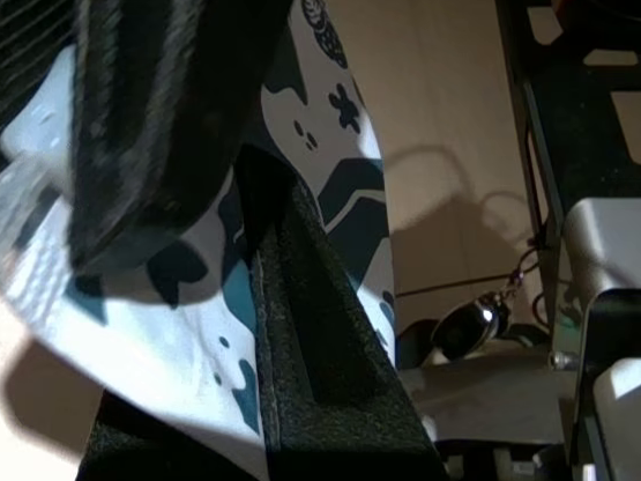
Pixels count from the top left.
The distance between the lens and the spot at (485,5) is 130 cm.
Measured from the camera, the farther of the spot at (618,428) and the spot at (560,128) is the spot at (560,128).
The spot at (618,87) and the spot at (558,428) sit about 17 cm from each other.
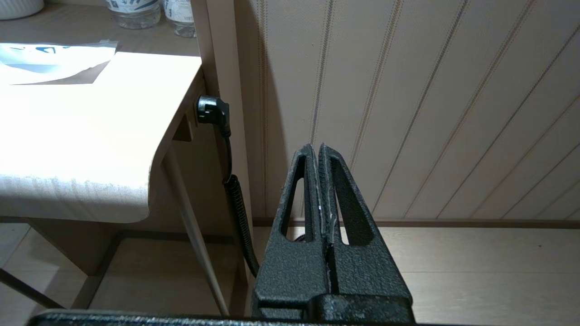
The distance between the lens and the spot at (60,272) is 99 cm.
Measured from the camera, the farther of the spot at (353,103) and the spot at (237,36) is the spot at (353,103).
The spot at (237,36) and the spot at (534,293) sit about 115 cm from each other.
